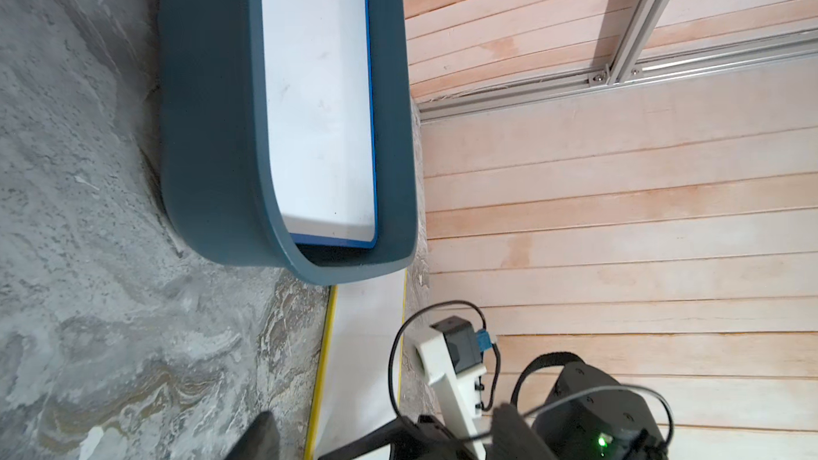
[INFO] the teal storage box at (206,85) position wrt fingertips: 0.076 meters left, then 0.054 meters up, then 0.105 meters forward.
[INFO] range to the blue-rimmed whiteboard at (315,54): 0.305 meters.
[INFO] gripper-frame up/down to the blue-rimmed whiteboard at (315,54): 0.045 meters up.
